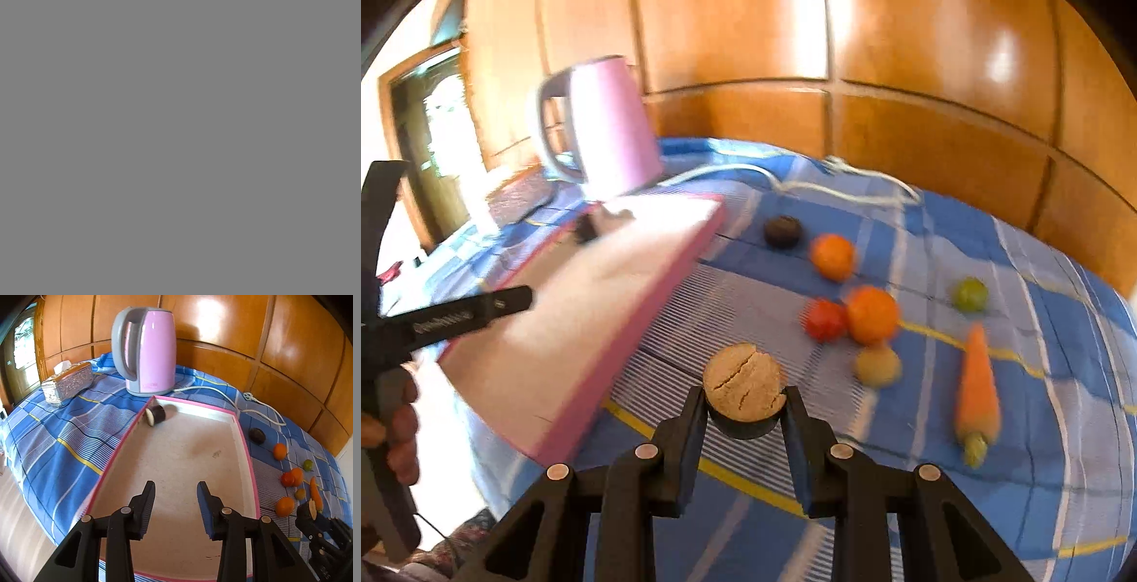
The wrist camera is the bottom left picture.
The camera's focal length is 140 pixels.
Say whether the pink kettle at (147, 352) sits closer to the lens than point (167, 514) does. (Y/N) N
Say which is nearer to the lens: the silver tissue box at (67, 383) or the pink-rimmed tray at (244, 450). the pink-rimmed tray
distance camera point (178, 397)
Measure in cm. 32.1 cm
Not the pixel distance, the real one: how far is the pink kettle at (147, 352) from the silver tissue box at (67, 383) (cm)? 26.2 cm
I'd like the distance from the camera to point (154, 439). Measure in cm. 22.7 cm
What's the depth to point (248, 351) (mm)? 332 mm
